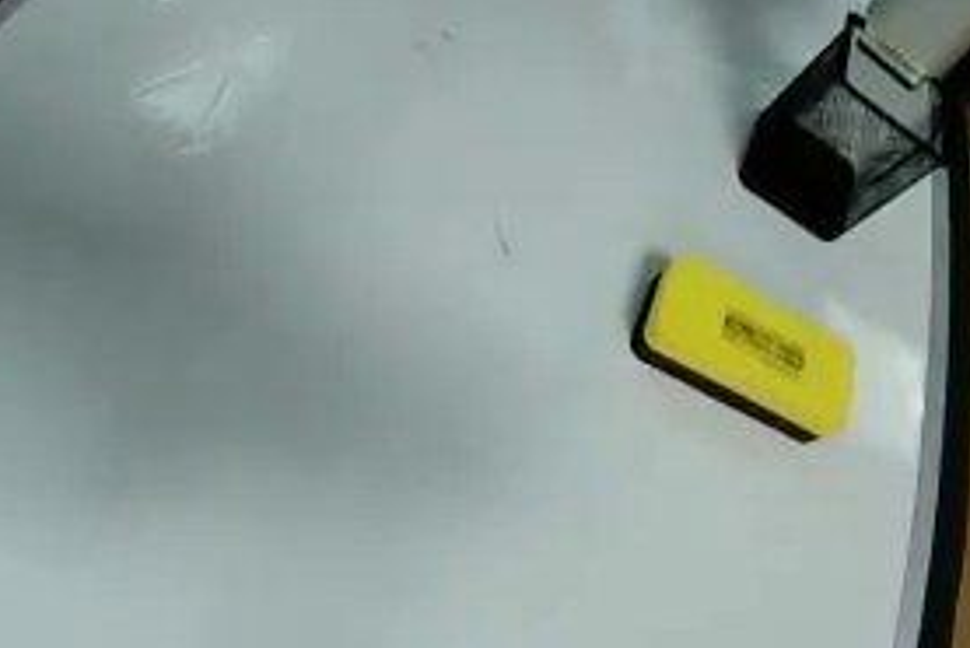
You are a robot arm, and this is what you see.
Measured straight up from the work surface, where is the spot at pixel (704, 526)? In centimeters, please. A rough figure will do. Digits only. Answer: 0
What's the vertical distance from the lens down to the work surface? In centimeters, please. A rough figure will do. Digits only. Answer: 28
